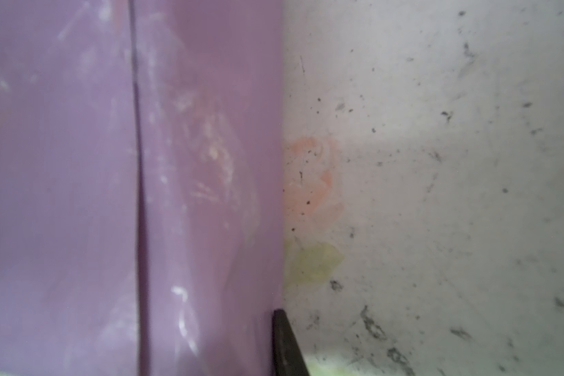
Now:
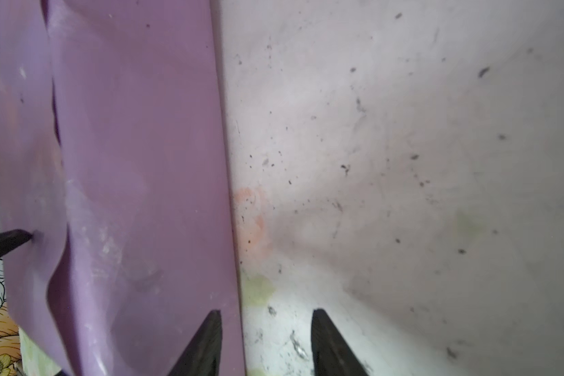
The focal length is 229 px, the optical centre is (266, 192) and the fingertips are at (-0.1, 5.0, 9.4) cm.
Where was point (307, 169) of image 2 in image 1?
[398, 115]
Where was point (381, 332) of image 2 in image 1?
[482, 291]
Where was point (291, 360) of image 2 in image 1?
[360, 343]
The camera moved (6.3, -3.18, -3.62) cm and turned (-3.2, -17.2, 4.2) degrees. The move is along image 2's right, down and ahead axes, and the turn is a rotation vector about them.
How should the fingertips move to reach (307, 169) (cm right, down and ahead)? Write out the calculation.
Same point in image 1: (398, 115)
Lens distortion: small
Without the rotation = (398, 115) rotated by (3.2, 17.2, -4.2) degrees = (509, 61)
Parallax in x = 509 - 307 = 202 px
Pixels from centre = 509 - 266 = 243 px
Depth = (focal length × move right - pixels from centre × move ahead) / parallax = (229 × 6.3 - 243 × (-3.62)) / 202 = (1442.7 - (-879.66)) / 202 = 2322.36 / 202 = 11.5 cm
Right of the camera = (x - centre x) × depth / focal length = (307 - 266) × 11.5 / 229 = 2.1 cm
Down from the camera = (y - centre y) × depth / focal length = (169 - 192) × 11.5 / 229 = -1.2 cm
From the fingertips = (right, down, depth) - fingertips = (2.1, -1.2, 11.5) - (-0.1, 5.0, 9.4) = (2.2, -6.2, 2.1) cm
Is that point where the fingertips would close? no
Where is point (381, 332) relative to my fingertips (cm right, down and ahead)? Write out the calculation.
Same point in image 1: (482, 291)
Lens distortion: small
Without the rotation = (482, 291) rotated by (3.2, 17.2, -4.2) degrees = (672, 293)
Parallax in x = 672 - 381 = 291 px
Pixels from centre = 672 - 266 = 406 px
Depth = (focal length × move right - pixels from centre × move ahead) / parallax = (229 × 6.3 - 406 × (-3.62)) / 291 = (1442.7 - (-1469.72)) / 291 = 2912.42 / 291 = 10.0 cm
Right of the camera ≈ 5.0 cm
Down from the camera ≈ 5.7 cm
From the fingertips = (right, down, depth) - fingertips = (5.0, 5.7, 10.0) - (-0.1, 5.0, 9.4) = (5.1, 0.7, 0.6) cm
Is that point where the fingertips would close? no
